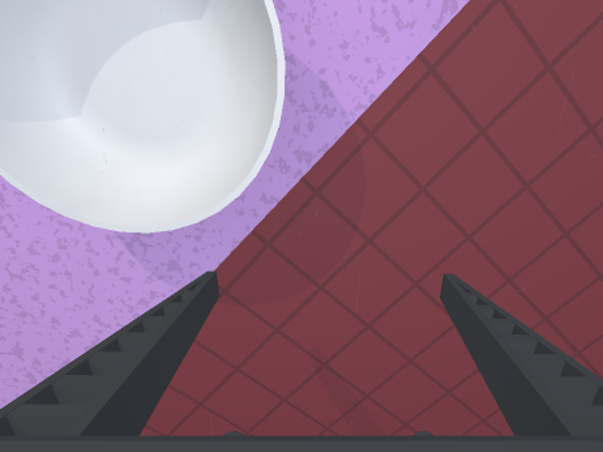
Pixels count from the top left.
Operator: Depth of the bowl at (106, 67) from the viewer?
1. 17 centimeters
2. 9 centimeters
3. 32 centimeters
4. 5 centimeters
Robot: 1
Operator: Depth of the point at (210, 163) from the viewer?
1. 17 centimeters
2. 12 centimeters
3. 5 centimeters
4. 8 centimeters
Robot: 1
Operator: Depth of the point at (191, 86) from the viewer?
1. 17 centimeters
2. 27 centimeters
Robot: 1
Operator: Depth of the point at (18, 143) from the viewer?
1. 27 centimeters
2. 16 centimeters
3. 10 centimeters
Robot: 2
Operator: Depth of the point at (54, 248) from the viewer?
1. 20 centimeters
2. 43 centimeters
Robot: 1
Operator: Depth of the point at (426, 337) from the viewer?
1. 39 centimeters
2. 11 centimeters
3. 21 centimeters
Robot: 3
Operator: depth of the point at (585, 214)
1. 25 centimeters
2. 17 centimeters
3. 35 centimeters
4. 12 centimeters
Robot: 2
